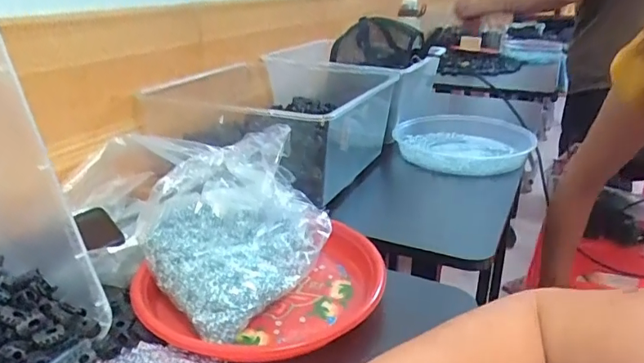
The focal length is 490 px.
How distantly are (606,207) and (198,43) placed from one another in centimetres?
95.2

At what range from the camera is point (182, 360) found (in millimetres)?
395

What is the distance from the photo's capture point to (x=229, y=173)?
54.0 centimetres

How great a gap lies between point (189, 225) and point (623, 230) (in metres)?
1.040

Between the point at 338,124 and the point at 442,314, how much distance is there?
1.143 feet

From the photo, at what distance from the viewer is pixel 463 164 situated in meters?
0.767

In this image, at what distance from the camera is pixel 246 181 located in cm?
53.9

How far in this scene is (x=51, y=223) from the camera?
1.299 ft

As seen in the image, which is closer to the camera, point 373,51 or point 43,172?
point 43,172

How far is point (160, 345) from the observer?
1.340 ft

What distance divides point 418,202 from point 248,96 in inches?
14.02

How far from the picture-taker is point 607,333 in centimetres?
28.3

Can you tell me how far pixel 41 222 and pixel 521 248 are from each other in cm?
194.8

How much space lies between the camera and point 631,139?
682 millimetres

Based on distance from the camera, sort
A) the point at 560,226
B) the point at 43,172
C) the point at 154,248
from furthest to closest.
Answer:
the point at 560,226, the point at 154,248, the point at 43,172

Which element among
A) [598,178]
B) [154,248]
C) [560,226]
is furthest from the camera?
[560,226]

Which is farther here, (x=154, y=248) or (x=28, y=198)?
(x=154, y=248)

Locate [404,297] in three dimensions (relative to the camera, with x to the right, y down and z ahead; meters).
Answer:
(0.086, 0.122, 0.517)

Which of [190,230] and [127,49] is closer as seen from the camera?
[190,230]

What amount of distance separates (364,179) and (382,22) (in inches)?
10.57

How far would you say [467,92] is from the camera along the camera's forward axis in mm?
1352

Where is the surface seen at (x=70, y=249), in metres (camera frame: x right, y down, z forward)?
(-0.202, 0.055, 0.394)

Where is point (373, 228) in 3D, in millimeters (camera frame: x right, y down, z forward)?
(101, 93, 968)
